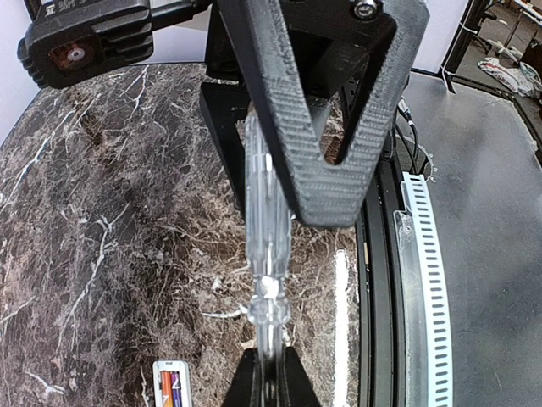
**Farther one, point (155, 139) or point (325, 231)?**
point (155, 139)

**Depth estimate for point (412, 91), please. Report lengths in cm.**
53.1

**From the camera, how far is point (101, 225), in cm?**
35.9

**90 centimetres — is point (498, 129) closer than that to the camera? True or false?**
true

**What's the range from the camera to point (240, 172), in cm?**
12.3

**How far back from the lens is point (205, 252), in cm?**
34.7

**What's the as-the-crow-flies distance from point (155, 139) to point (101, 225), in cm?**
16.6

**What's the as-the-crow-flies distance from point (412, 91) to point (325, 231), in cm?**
39.7

